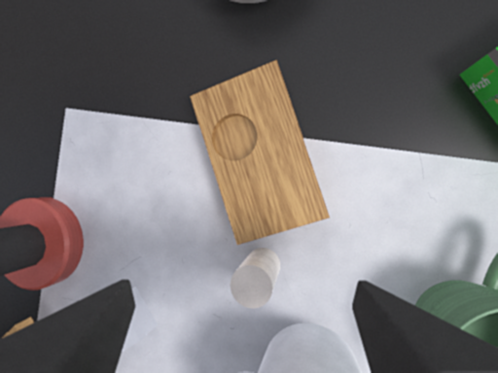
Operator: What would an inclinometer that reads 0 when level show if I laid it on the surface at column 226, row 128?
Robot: About 1°
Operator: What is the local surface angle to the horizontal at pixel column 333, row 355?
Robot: About 86°
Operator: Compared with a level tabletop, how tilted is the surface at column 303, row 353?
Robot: About 87°
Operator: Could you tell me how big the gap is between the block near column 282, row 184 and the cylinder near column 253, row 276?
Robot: About 1.1 cm
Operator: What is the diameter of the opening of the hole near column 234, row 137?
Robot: About 3.8 cm
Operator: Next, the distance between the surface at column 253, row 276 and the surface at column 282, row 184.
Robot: About 7.2 cm
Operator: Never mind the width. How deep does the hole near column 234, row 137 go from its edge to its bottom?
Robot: About 0.8 cm
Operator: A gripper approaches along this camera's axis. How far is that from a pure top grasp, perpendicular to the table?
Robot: About 12°
